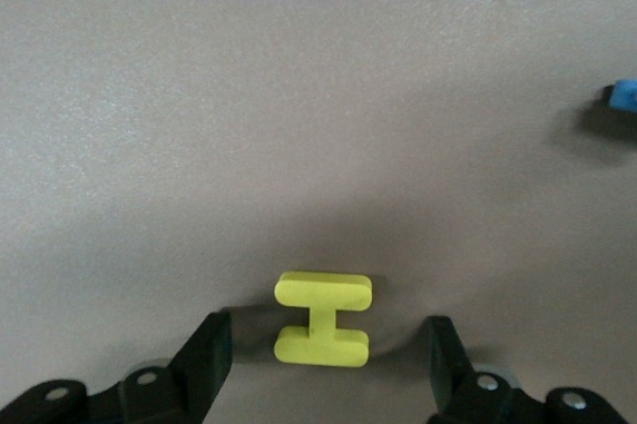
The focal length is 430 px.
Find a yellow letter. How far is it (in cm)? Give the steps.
Location: (322, 317)
Edges: (319, 365), (324, 273)
Size in the image = √((324 − 319)² + (365 − 273)²) = 92 px
Physical size ≈ 3.1 cm
Distance = focal length × physical size ÷ size in the image = 430 × 3.1 ÷ 92 = 14.5 cm
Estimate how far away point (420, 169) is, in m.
0.14
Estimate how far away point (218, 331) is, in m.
0.14
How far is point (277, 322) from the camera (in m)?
0.15
